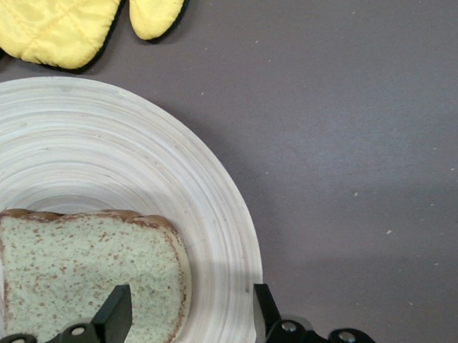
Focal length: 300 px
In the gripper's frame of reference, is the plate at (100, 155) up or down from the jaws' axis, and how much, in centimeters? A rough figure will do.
up by 8 cm
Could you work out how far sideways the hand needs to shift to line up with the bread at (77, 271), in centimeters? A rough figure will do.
left by 9 cm
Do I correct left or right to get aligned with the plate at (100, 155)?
left
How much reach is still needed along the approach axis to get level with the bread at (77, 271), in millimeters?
around 62 mm
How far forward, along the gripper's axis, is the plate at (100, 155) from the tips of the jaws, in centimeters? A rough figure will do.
around 8 cm
